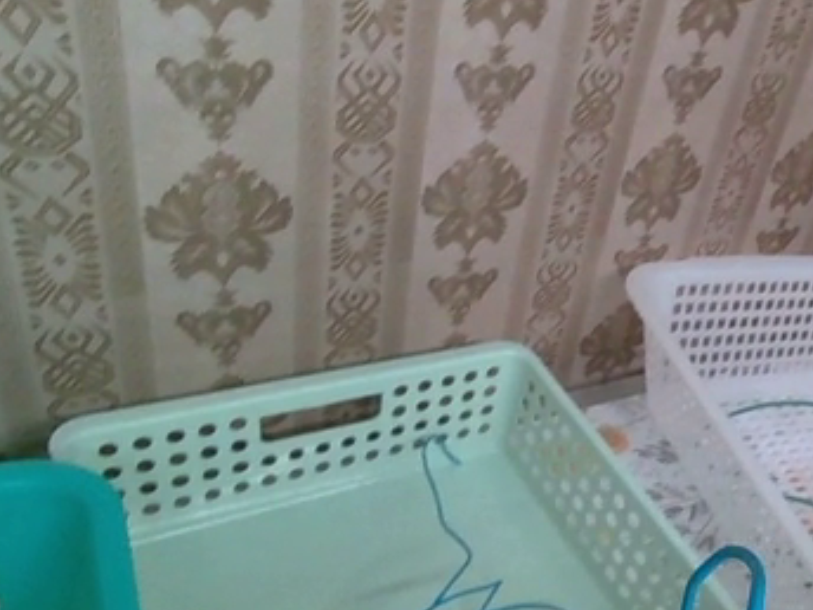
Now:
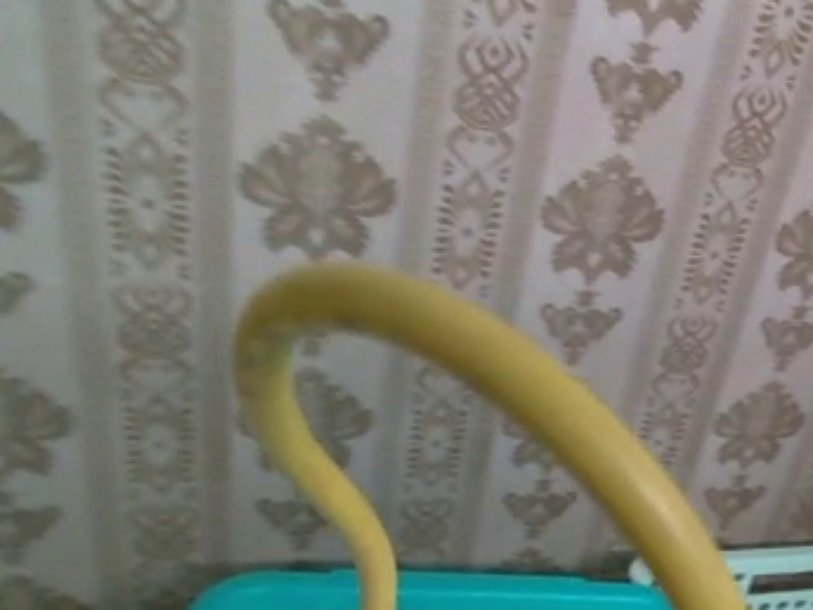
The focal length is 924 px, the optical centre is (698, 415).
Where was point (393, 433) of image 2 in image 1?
out of view
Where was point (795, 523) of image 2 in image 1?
[336, 342]
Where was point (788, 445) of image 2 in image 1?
[286, 239]
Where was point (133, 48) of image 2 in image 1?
out of view
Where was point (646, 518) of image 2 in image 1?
moved
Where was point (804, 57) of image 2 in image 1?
out of view
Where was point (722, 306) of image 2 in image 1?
[67, 41]
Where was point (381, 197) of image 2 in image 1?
out of view
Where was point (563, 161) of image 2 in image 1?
out of view
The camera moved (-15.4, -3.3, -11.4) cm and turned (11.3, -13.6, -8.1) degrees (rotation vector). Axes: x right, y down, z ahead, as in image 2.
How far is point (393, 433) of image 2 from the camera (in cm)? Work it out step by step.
Match in image 1: out of view, so can't triangulate
Depth ≈ 52.2 cm
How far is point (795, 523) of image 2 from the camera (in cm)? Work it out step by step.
Match in image 1: (336, 342)
Lens distortion: small
Corrected for the turn = (336, 342) rotated by (-11.3, 13.6, 8.1) degrees = (572, 492)
Disparity in x = 572 - 795 = -223 px
Pixels from centre = 572 - 698 = -126 px
Depth = (focal length · move right - pixels from centre · move ahead) / disparity = (924 · (-15.4) - (-126) · (-11.4)) / (-223) = (-14229.6 - 1436.4) / (-223) = -15666 / (-223) = 70.3 cm
